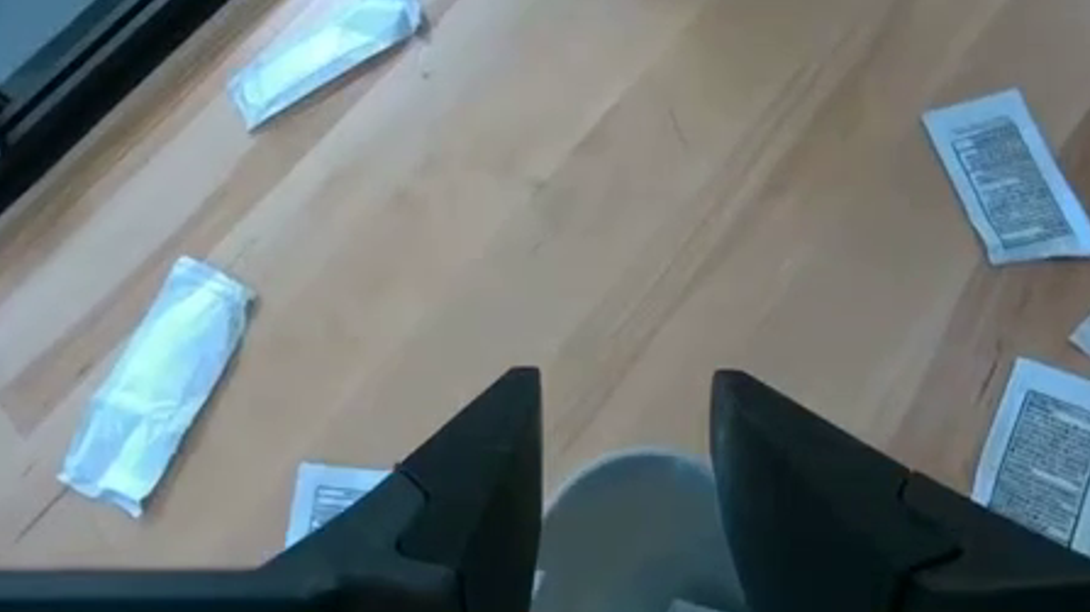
Prompt: how long is the thing, the thin white packet seen at (159, 381)
(Unit: inches) Roughly is fine. Format: JSON
Response: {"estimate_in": 3}

